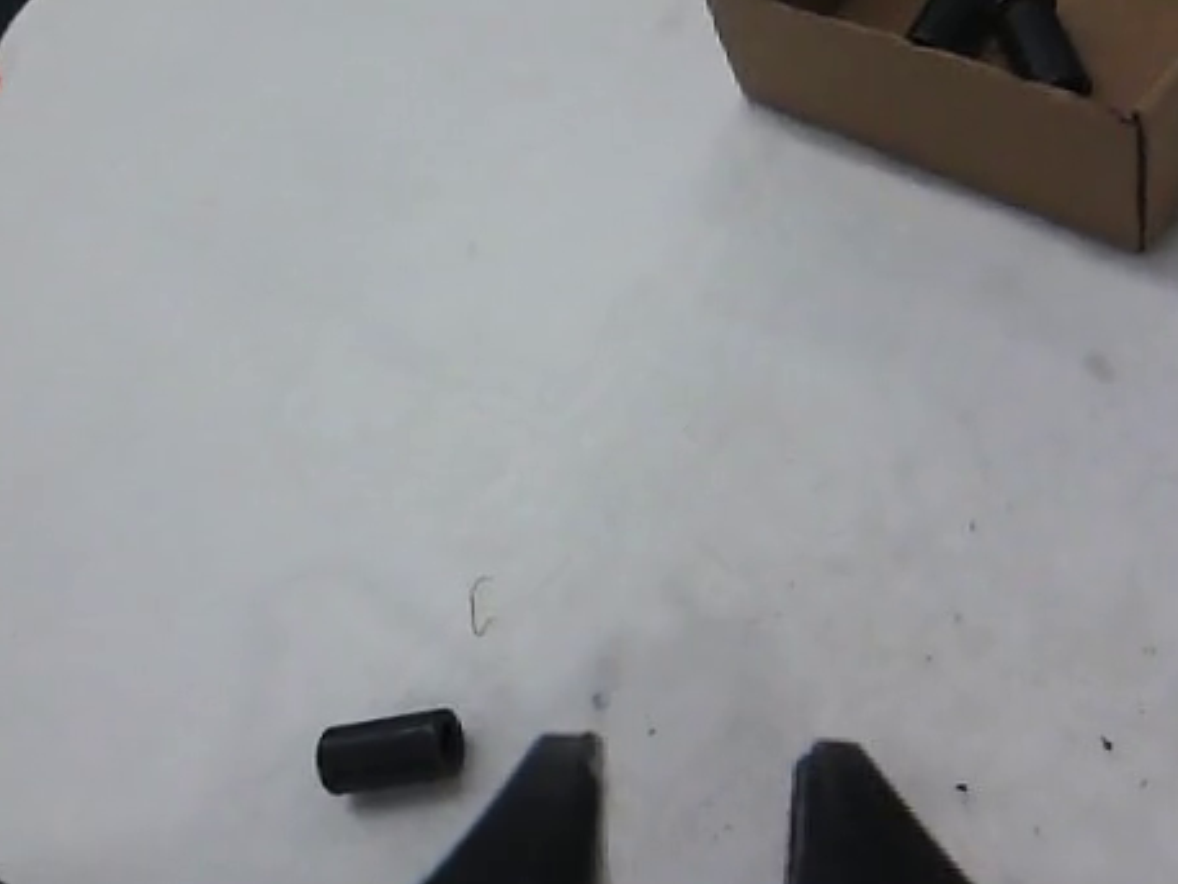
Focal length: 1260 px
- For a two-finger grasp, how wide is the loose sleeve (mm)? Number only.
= 19
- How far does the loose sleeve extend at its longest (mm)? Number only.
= 38
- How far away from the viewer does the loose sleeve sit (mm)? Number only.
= 325
